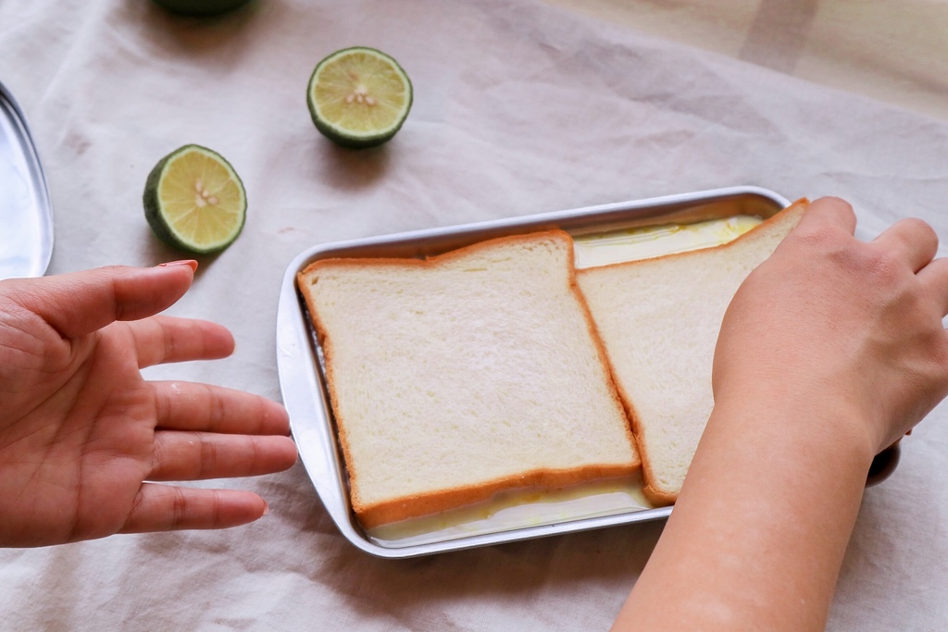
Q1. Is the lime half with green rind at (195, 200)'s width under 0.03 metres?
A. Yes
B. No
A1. B

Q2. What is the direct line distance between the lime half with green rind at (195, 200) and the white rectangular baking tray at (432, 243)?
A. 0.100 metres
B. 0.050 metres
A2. A

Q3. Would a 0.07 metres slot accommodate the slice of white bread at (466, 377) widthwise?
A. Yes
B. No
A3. B

